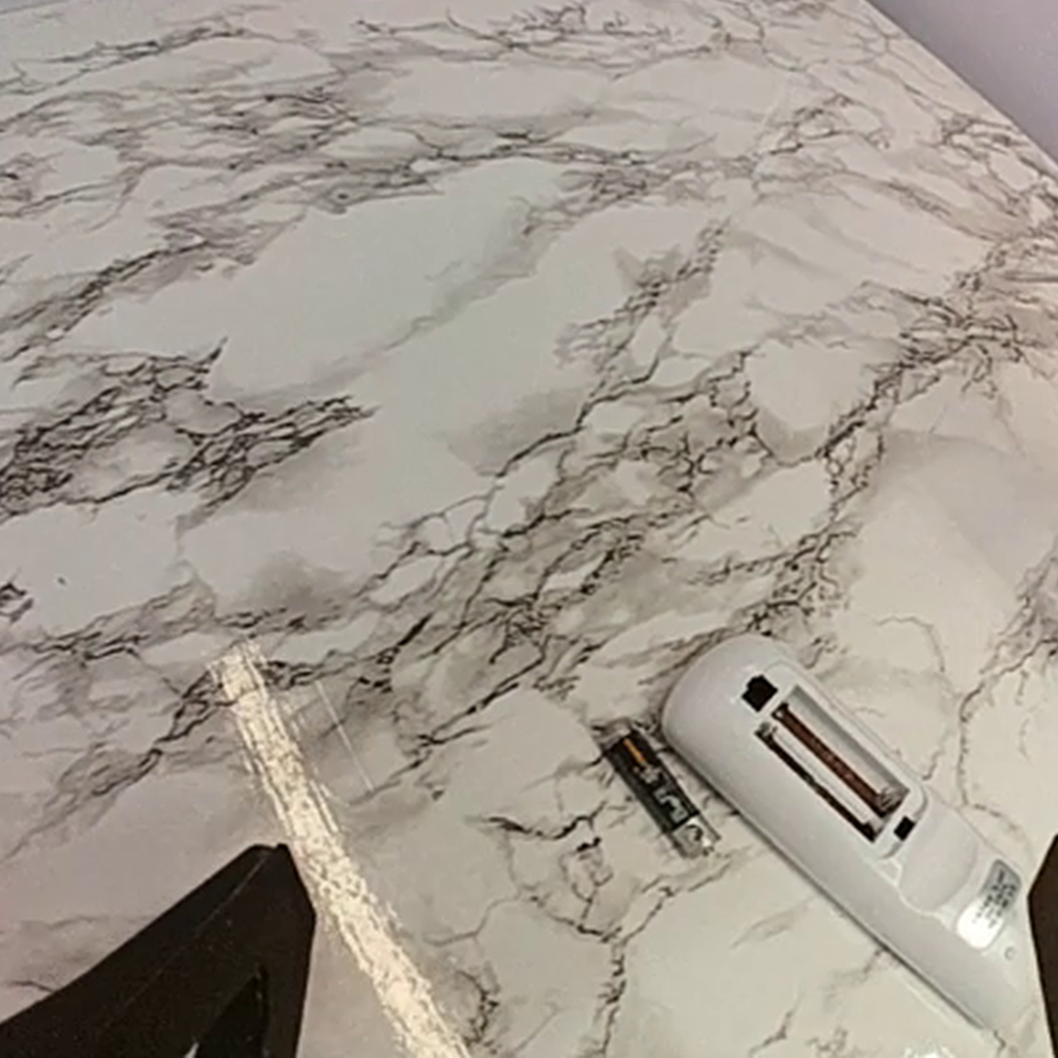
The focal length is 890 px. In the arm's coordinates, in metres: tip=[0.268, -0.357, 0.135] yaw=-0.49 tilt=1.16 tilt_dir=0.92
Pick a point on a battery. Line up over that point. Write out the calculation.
Battery: at (625, 747)
Going straight down, the gripper lands at: (489, 990)
Error right in the picture: about 0.030 m
Error up in the picture: about 0.067 m
Picture right, in the arm's axes = (cos(yaw), sin(yaw)) = (cos(-0.49), sin(-0.49)) = (0.882, -0.471)
Picture up, in the arm's axes = (-sin(yaw), cos(yaw)) = (0.471, 0.882)
Move = error right * picture right + error up * picture up = 0.030 * (0.882, -0.471) + 0.067 * (0.471, 0.882) = (0.058, 0.045) m
Target = tip + move = (0.268, -0.357) + (0.058, 0.045) = (0.326, -0.312) m
Distance to move = sqrt(0.058^2 + 0.045^2) = 0.073 m
Already lined up (within 0.02 m)? 0.073 >= 0.02, so no
